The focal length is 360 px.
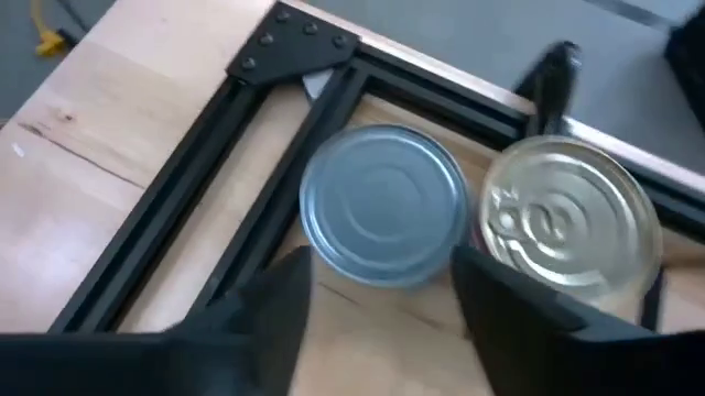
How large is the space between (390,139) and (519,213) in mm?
75

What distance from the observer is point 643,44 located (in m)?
1.285

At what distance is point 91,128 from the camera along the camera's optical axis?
21.9 cm

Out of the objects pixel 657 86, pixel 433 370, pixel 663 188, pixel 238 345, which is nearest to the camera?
pixel 238 345

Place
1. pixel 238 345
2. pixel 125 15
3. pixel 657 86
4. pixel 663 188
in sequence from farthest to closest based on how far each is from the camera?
pixel 657 86
pixel 125 15
pixel 663 188
pixel 238 345

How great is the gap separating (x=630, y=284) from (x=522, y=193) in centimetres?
6.3

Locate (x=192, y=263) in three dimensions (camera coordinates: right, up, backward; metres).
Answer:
(-0.090, -0.035, -0.198)

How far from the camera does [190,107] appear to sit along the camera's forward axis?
224 millimetres

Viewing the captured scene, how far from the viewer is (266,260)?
0.628 feet

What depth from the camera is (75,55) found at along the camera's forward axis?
23.5cm

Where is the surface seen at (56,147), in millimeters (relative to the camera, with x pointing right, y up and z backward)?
(-182, 33, -216)

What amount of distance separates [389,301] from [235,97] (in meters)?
0.151

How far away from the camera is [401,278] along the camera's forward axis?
0.173m

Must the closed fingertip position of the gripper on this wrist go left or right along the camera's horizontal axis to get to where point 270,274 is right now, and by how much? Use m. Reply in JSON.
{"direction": "left", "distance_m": 0.030}

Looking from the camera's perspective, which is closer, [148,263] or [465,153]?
[148,263]

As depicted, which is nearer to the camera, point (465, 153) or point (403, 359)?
point (403, 359)

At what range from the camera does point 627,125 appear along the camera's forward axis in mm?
1188

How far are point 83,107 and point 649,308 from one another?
0.361m

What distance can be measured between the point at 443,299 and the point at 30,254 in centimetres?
23.2

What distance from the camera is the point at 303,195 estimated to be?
18.2cm

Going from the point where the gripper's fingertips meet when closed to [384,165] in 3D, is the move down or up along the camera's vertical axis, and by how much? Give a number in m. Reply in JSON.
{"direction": "up", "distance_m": 0.038}

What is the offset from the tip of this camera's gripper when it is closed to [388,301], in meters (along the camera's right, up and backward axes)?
(0.009, -0.037, -0.090)

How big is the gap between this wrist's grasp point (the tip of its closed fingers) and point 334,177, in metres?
0.084

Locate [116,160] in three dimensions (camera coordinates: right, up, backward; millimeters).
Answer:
(-144, 25, -214)

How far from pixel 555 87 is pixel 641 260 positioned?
10.5 centimetres

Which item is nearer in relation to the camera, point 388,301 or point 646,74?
point 388,301

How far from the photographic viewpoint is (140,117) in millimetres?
222
